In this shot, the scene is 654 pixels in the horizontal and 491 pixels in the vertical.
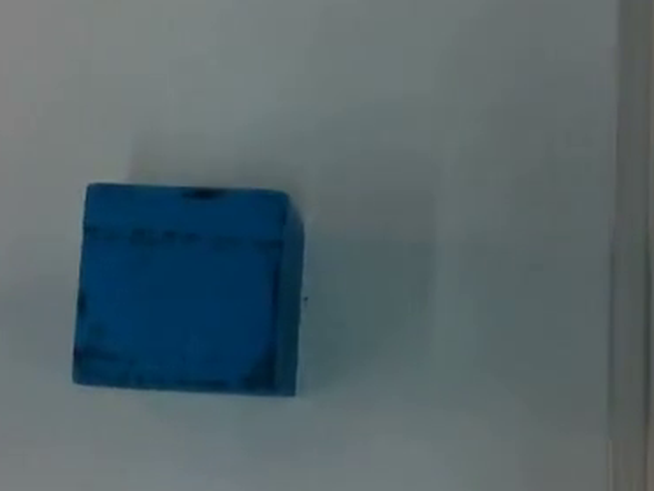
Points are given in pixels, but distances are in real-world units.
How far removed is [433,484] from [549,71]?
12.4 centimetres

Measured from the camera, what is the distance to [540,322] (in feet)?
0.990

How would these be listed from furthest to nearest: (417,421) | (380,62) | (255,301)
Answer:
(380,62) → (417,421) → (255,301)

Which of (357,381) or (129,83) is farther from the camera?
(129,83)

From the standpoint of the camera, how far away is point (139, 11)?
1.085 ft

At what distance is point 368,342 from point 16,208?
111 millimetres

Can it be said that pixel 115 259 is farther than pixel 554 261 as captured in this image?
No

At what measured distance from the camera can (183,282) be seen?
0.261 meters

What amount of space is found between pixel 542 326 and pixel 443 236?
0.038 meters

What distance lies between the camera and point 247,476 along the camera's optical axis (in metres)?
0.300

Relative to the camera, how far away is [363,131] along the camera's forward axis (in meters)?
0.317

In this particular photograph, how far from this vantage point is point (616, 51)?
0.317 m

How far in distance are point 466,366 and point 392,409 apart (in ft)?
0.079

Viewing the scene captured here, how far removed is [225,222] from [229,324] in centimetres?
2.5

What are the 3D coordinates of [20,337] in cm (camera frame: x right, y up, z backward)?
(-8.9, -2.7, -31.3)

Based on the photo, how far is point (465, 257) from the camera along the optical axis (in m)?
0.307

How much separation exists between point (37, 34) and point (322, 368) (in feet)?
0.437

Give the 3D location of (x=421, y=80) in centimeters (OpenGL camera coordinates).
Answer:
(2.8, 4.8, -31.9)

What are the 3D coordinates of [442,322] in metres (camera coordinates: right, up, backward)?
(0.033, -0.022, -0.304)

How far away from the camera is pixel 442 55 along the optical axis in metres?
0.320

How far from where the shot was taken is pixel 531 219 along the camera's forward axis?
1.011 feet

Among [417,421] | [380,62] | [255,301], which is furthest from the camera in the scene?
[380,62]
